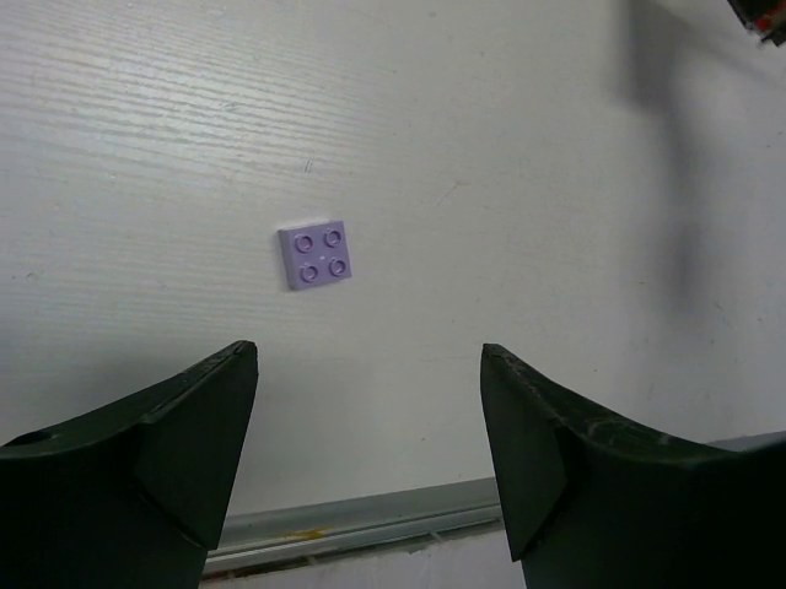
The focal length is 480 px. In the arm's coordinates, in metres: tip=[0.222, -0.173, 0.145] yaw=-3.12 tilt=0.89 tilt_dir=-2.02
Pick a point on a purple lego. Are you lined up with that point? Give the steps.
Purple lego: at (315, 250)
Going straight down, the gripper lands at: (258, 305)
Gap right in the image ≈ 0.026 m
Gap up in the image ≈ 0.029 m
Image right, in the arm's axes = (cos(yaw), sin(yaw)) = (cos(-3.12), sin(-3.12)) = (-1.000, -0.022)
Image up, in the arm's axes = (-sin(yaw), cos(yaw)) = (0.022, -1.000)
Move = gap right * image right + gap up * image up = 0.026 * (-1.000, -0.022) + 0.029 * (0.022, -1.000) = (-0.025, -0.030) m
Target = tip + move = (0.222, -0.173) + (-0.025, -0.030) = (0.197, -0.203) m
Distance to move = sqrt((-0.025)^2 + (-0.030)^2) = 0.039 m
Lined up (within 0.02 m)? 0.039 >= 0.02, so no
